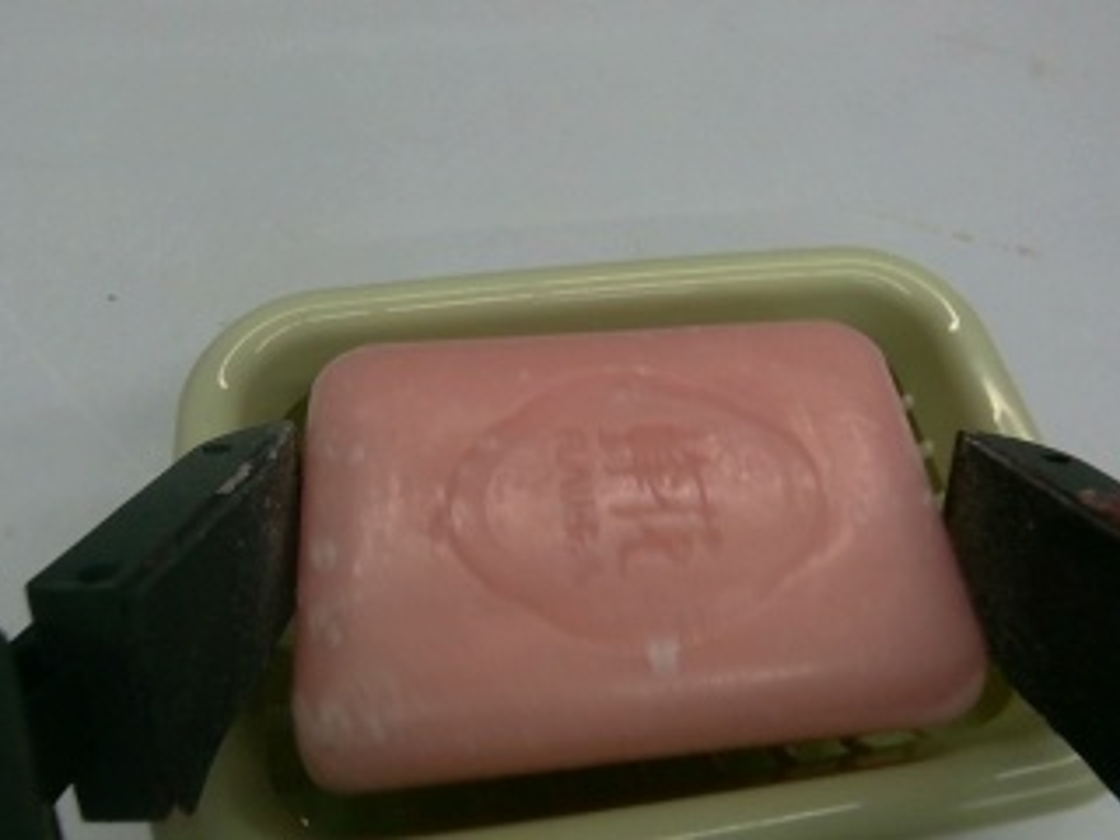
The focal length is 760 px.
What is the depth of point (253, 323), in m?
0.11
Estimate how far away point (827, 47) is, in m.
0.20
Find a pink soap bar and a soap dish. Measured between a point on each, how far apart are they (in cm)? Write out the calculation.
Pink soap bar: at (631, 568), depth ≈ 8.6 cm
Soap dish: at (981, 771), depth ≈ 8.8 cm
Offset across the image ≈ 4.8 cm
Depth offset = 8.8 - 8.6 = 0.2 cm
Straight-line distance = sqrt(offset across the image^2 + depth offset^2) = sqrt(4.8^2 + 0.2^2) = 4.8 cm
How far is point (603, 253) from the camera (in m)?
0.16
